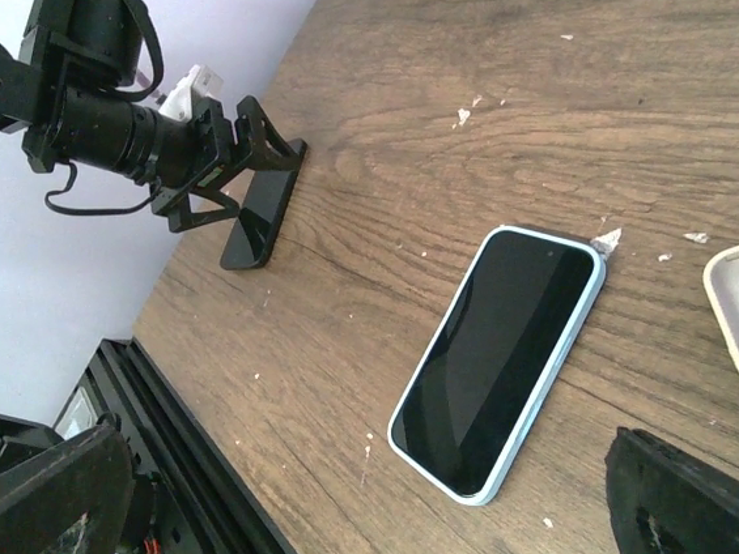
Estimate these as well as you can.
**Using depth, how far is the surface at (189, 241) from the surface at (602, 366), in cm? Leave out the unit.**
50.2

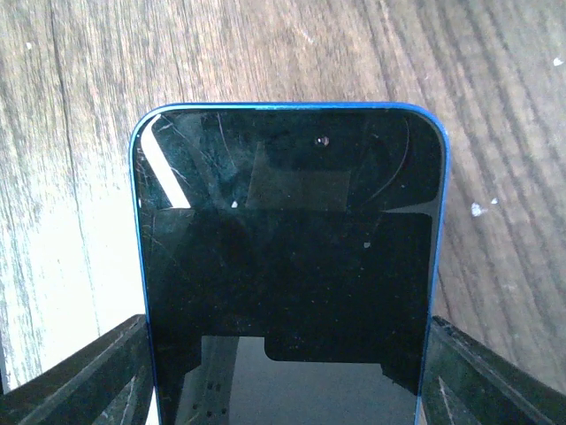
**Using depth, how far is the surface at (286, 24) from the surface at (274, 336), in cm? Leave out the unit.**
12.9

